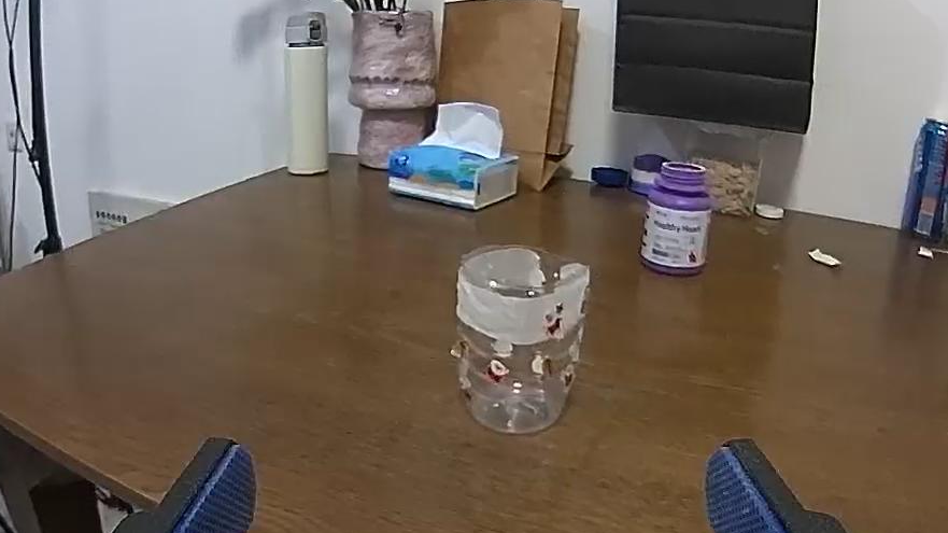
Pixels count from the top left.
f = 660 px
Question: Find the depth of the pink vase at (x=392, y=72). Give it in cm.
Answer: Roughly 90.5 cm from the viewpoint.

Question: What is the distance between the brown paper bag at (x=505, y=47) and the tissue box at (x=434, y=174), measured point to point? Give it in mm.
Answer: About 230 mm.

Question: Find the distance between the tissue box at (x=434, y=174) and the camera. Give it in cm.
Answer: Somewhere near 78.2 cm.

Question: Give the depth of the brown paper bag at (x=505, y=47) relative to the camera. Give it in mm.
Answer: 877 mm.

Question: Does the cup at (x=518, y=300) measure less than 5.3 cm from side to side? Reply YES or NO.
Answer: NO

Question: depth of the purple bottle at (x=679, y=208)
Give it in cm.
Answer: Looks like 57.8 cm.

